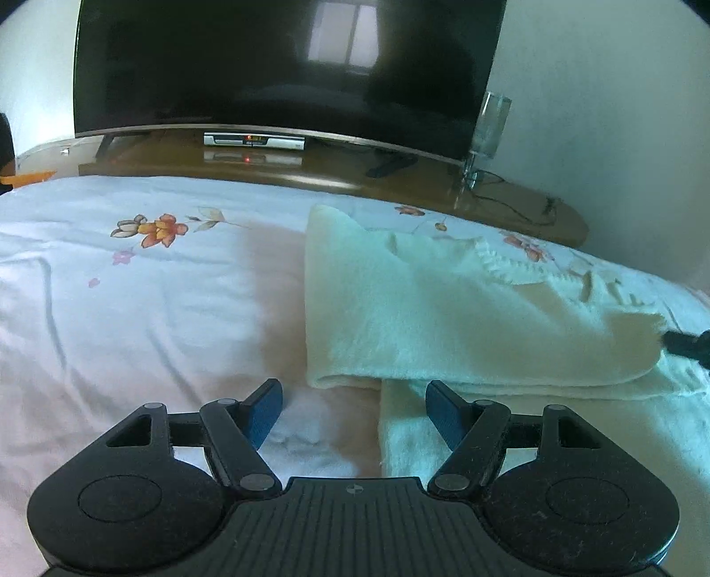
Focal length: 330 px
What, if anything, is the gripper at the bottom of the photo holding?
The gripper isn't holding anything between its open fingers.
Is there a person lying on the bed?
No, nobody is there.
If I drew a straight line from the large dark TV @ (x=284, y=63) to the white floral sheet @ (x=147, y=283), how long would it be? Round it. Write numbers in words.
seventy centimetres
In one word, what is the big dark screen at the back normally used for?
Watching
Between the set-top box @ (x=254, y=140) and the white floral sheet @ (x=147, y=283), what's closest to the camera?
the white floral sheet
